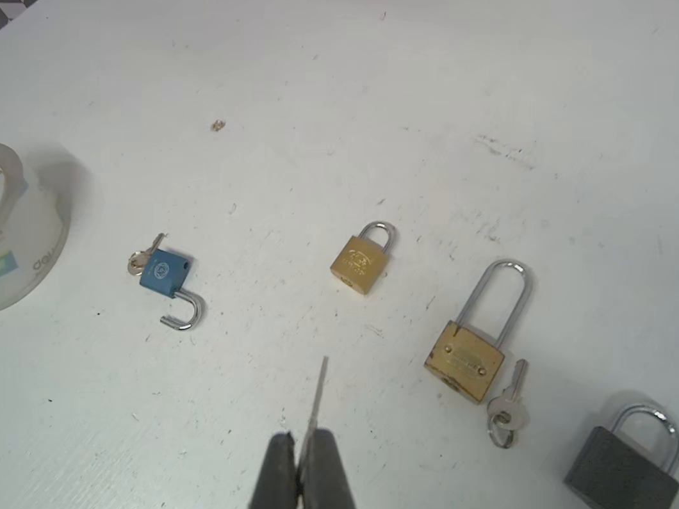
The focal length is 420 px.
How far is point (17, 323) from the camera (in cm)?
28.5
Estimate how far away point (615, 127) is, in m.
0.264
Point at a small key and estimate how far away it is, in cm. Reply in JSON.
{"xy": [139, 258], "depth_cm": 28.3}
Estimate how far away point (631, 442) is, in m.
0.189
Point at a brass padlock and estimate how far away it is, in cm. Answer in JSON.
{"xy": [464, 360], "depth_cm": 20.8}
